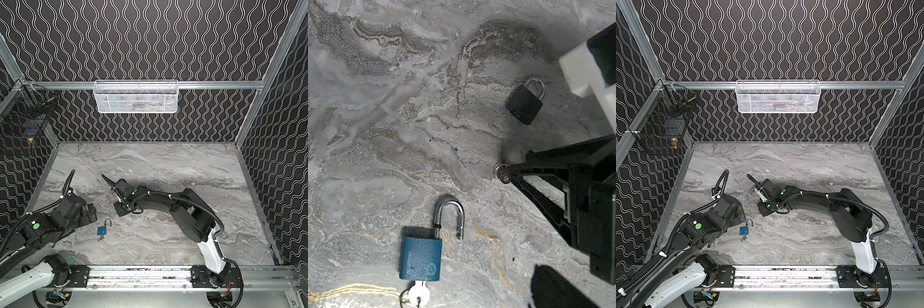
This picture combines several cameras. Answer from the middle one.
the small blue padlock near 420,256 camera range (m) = 0.236
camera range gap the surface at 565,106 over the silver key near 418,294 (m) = 0.087
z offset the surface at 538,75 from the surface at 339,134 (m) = 0.091
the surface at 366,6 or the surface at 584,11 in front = surface at 366,6
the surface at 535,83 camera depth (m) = 0.320
